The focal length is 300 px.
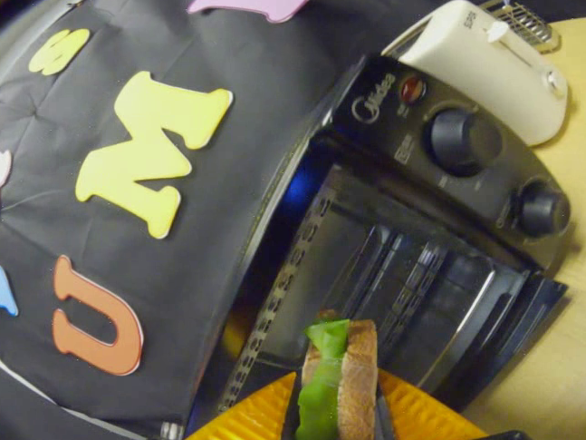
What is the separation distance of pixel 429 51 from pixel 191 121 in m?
0.470

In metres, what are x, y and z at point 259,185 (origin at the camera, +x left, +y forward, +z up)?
(0.063, 0.534, 0.074)

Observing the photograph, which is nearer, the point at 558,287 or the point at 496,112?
the point at 558,287

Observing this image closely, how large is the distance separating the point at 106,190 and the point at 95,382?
1.950 feet

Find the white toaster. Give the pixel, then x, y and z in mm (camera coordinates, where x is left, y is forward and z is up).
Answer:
(492, 71), at (-160, 170, 155)

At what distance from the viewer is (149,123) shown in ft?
1.746

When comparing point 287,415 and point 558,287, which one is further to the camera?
point 558,287

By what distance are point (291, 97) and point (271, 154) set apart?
13.4cm

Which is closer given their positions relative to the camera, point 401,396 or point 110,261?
point 401,396

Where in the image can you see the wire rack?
[409,288]

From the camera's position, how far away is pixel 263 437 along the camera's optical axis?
7.3 centimetres

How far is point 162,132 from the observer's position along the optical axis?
0.537 m

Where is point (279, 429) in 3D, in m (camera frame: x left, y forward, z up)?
(0.008, 0.079, -0.085)

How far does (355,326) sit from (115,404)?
0.881 meters

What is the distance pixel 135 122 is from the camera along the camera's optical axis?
0.531 metres

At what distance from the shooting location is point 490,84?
0.593ft

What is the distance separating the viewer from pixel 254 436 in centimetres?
7.3

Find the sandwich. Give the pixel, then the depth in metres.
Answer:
(339, 407), 0.093 metres

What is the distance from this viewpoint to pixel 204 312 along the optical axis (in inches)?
21.99

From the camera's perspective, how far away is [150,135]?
53.7cm
